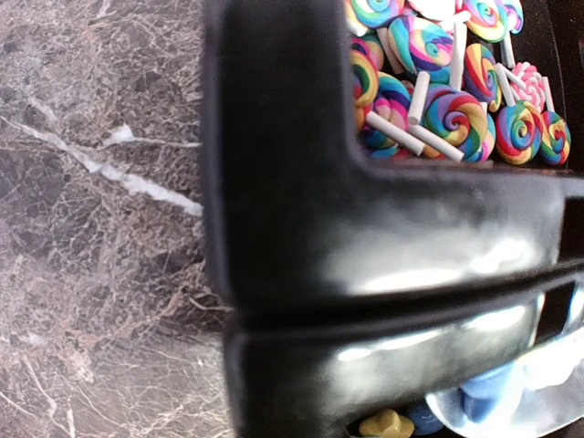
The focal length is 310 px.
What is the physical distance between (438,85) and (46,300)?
17.2 cm

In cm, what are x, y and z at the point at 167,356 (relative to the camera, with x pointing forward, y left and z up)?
(11.5, 4.8, -5.6)

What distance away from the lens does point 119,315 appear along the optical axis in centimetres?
10.9

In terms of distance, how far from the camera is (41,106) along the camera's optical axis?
91 mm

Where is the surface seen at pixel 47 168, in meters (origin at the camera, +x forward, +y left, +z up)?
(0.096, 0.091, 0.020)

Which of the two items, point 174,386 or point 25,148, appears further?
point 174,386

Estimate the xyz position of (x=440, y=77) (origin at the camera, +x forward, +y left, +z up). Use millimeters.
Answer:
(92, -54, 50)

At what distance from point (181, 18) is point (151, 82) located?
0.028 metres

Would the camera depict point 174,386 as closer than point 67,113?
No

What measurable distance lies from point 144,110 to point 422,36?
10.2 centimetres

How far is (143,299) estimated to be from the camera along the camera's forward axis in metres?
0.110

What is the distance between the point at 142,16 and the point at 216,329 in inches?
4.98

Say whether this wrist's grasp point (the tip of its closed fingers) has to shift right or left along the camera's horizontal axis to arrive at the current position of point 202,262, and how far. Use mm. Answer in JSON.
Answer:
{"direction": "left", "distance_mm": 33}

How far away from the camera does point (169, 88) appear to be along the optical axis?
0.332ft

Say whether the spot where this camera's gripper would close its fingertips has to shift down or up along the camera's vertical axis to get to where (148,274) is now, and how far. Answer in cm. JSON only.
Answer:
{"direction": "up", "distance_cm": 3.4}

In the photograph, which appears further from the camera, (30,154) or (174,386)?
(174,386)

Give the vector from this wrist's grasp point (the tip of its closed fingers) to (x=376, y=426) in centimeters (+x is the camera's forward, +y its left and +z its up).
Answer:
(1.2, -3.5, -3.0)

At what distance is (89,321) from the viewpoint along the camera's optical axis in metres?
0.107

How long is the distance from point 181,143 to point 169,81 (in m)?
0.024

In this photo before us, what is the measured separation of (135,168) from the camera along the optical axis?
103mm

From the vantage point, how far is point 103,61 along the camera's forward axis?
0.310ft

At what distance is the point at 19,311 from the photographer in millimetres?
100

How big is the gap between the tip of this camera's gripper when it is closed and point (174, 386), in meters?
0.059

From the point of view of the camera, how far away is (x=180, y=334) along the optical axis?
0.115 m

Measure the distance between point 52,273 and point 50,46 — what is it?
0.303ft
